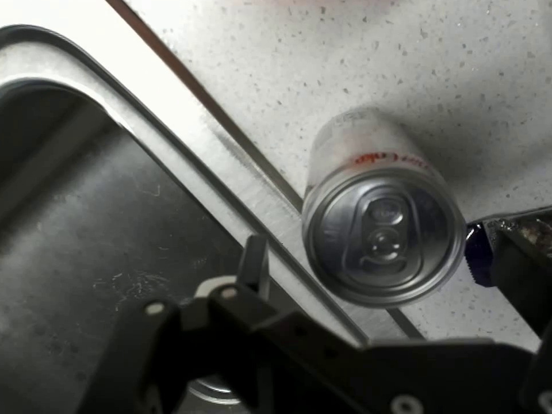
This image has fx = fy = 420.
- Estimate how far from the lens the surface at column 116, row 381 is.
- 8.4cm.
- Depth of the surface at column 498, row 33 minus depth of the surface at column 375, row 208?
- 6.8cm.
- Is the surface at column 3, row 268 less than 21cm away from where the picture was taken?
- No.
- What's the camera's distance to the surface at column 492, row 122?
- 22.1cm.
- what depth is the surface at column 414, row 172 at
- 13.3cm.
- Distance of the surface at column 116, row 381 relative to the surface at column 375, row 208?
- 8.9cm.
- I want to know how far the surface at column 357, row 102 is from the camera.
- 22.5cm.
- Not the pixel distance, the real one: how far is the surface at column 357, row 102 from the surface at column 414, row 172?
- 10.3cm.
